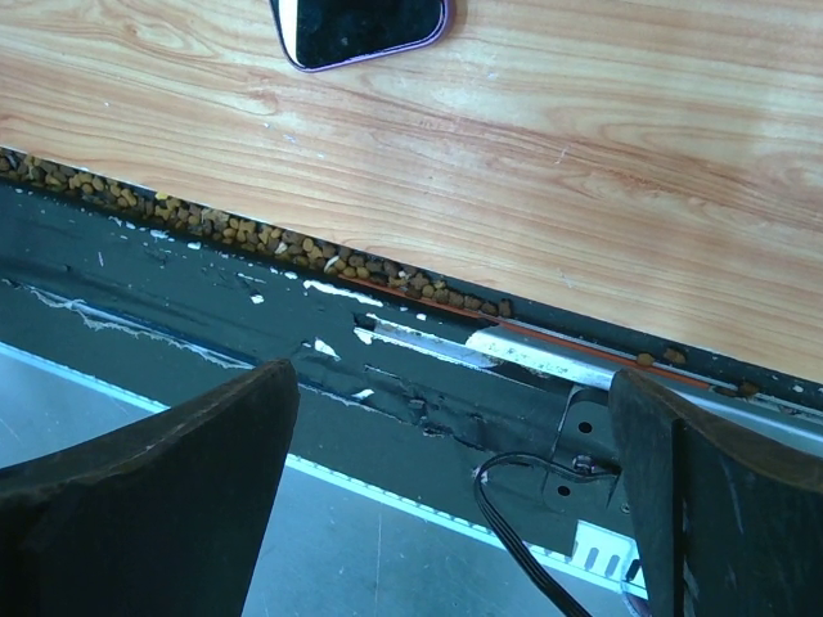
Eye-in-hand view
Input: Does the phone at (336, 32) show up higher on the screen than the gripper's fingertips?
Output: Yes.
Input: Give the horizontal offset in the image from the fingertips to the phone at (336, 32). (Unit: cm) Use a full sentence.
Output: For the fingers to line up with the phone at (336, 32), the hand should shift 4.6 cm left.
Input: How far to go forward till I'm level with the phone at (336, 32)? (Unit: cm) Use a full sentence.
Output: Depth-wise, along the approach, the phone at (336, 32) lies in front of the fingers by 12.8 cm.
